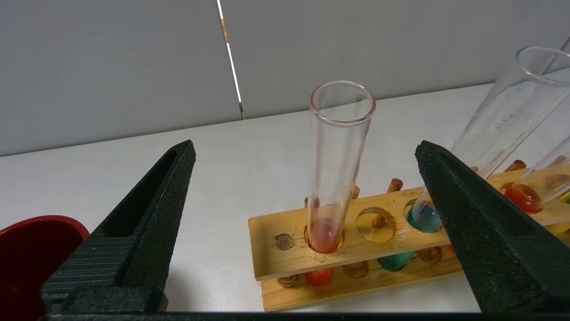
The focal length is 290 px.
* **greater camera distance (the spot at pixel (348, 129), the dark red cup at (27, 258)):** dark red cup at (27, 258)
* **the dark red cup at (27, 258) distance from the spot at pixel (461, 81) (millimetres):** 480
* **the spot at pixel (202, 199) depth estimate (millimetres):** 290
